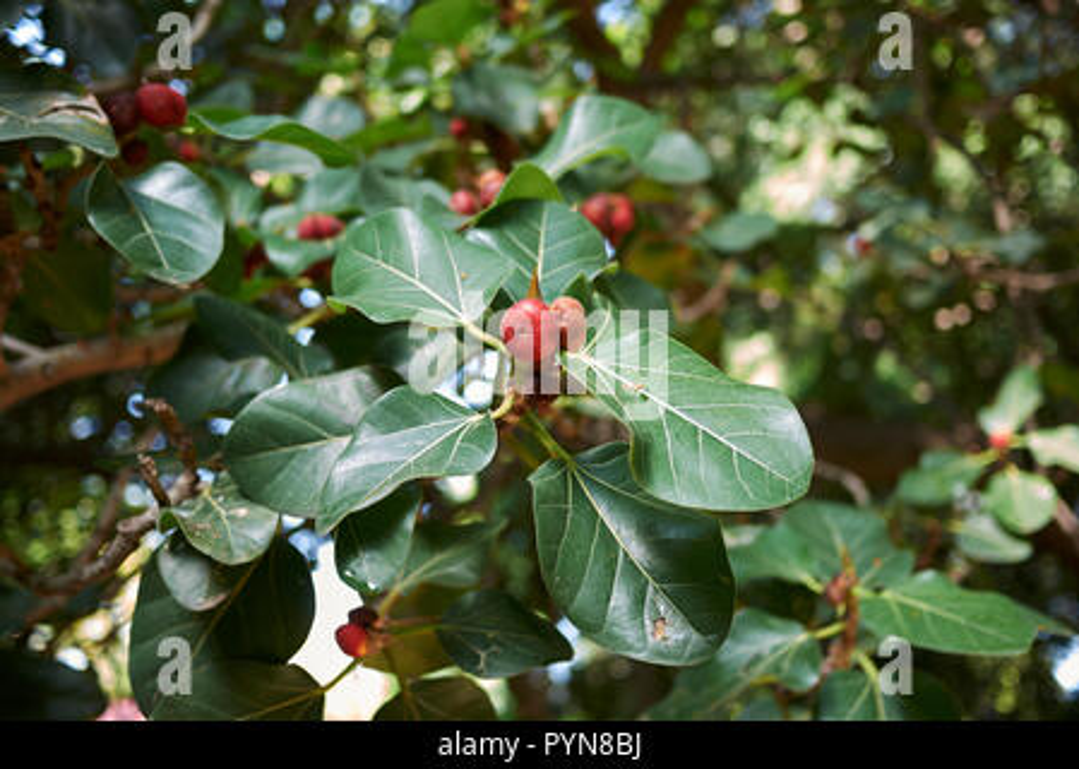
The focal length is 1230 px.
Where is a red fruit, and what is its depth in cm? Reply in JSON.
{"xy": [529, 330], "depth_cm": 33.6}
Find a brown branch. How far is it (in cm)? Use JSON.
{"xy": [176, 433], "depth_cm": 37.9}
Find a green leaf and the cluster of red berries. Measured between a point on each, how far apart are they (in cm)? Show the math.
Green leaf: pixel (695, 424), depth ≈ 32.7 cm
Cluster of red berries: pixel (150, 114), depth ≈ 39.5 cm
Offset in the image plane ≈ 19.2 cm
Depth offset = 39.5 - 32.7 = 6.8 cm
Total distance = sqrt(offset in the image plane^2 + depth offset^2) = sqrt(19.2^2 + 6.8^2) = 20.4 cm
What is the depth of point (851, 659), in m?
0.471
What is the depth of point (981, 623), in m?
0.422
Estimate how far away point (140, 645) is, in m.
0.369
